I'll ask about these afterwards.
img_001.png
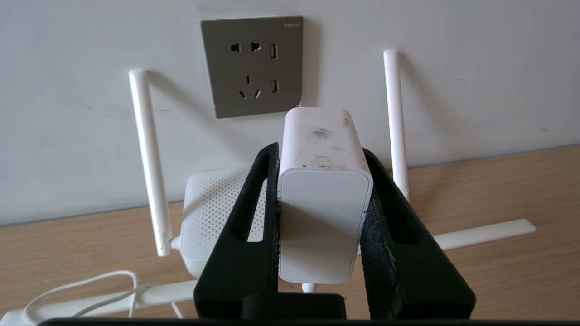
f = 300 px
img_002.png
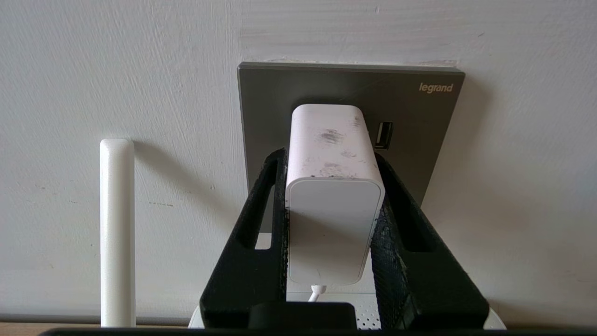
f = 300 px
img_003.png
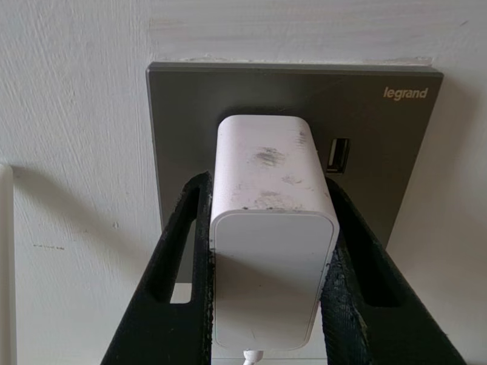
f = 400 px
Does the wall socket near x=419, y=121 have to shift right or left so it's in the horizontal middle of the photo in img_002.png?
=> left
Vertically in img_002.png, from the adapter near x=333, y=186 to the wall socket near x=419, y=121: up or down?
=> up
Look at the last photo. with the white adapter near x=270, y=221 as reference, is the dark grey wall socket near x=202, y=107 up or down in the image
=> up
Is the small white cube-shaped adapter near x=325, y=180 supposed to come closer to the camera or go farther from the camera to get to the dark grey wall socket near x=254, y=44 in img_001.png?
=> farther
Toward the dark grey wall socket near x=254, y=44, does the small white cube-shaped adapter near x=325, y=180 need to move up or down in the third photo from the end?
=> up
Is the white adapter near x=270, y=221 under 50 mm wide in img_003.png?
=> yes
